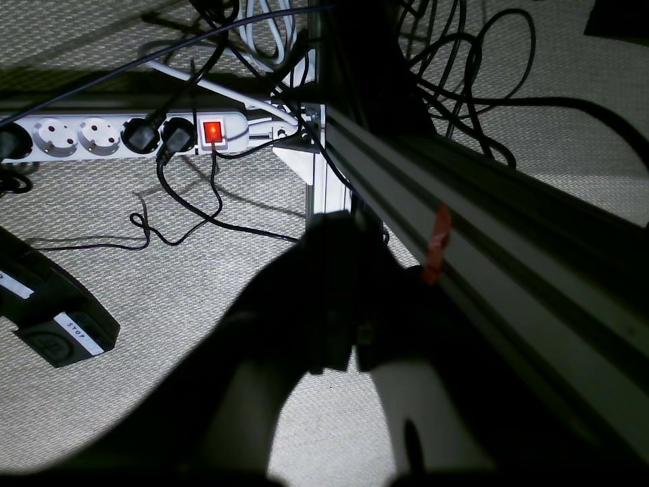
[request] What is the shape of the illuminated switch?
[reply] Roughly square
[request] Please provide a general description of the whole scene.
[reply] The view shows a grey textured floor crossed by metal framing, with a white power strip bearing several black plugs and a lit red switch. Loose dark cables lie at the upper right, and a black device with white labels rests at the left. The dark, blurred shape of what appears to be the gripper occupies the lower centre.
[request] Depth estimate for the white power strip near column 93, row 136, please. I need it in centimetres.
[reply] 44.5
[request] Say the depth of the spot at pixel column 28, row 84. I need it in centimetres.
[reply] 46.8
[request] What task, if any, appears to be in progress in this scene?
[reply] No clear task is evident
